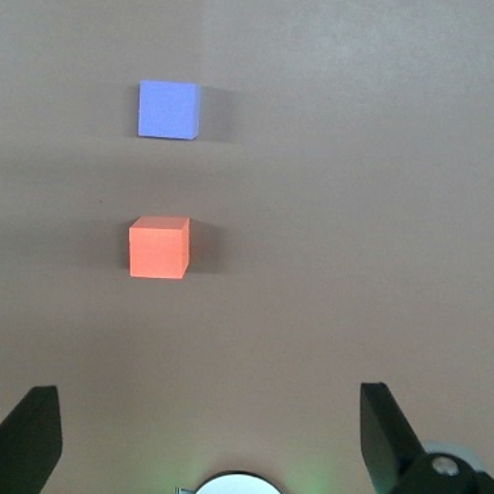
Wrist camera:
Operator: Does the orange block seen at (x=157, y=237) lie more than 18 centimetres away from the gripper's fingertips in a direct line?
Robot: Yes
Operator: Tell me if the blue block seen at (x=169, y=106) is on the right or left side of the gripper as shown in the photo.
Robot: left
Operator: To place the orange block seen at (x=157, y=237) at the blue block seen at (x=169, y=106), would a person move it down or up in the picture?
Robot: up
